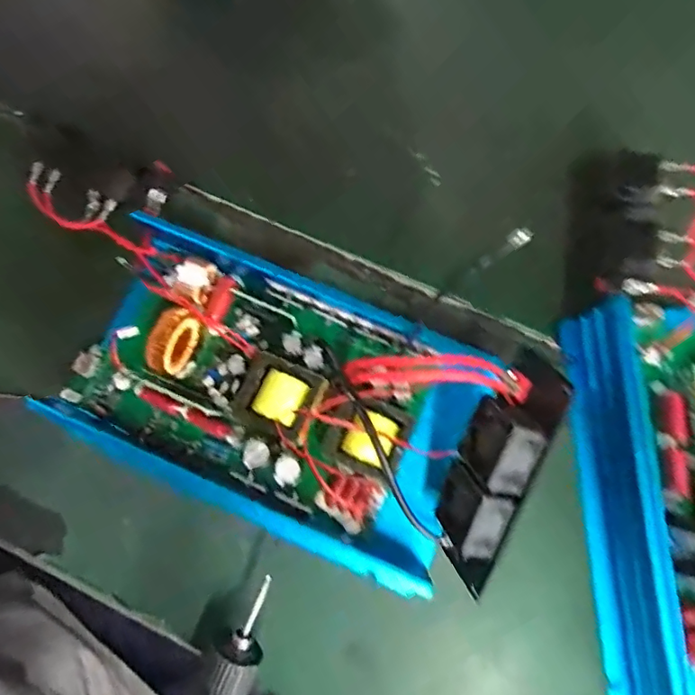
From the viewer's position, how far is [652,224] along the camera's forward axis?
1.314 feet

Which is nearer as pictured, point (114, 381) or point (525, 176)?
point (114, 381)

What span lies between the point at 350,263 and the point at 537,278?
20.3 centimetres

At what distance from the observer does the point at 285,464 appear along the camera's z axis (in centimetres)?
30.8

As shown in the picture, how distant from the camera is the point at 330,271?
39.1 cm

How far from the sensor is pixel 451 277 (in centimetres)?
50.5

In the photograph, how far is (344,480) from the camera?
0.332 metres

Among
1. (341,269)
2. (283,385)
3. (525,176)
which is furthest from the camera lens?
(525,176)

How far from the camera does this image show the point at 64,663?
0.403m

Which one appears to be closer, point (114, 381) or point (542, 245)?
point (114, 381)

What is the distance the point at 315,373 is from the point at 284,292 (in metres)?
0.062

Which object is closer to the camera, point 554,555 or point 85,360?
point 85,360

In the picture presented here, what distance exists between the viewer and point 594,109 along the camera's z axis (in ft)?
1.387

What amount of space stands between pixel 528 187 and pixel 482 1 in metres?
0.409

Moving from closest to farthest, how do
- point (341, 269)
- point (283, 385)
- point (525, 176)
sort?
point (283, 385), point (341, 269), point (525, 176)

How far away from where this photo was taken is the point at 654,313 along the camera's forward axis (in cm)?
36.2

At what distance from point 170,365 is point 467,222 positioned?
284 mm

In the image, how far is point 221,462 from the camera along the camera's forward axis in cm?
35.3

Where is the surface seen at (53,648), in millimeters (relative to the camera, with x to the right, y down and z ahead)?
(-222, 228, 407)

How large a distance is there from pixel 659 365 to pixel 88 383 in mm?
378

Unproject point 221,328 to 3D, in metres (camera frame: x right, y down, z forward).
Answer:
(-0.084, -0.013, 0.357)

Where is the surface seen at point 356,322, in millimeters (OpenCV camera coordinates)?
(6, -16, 352)

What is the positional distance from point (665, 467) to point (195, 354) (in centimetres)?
31.4
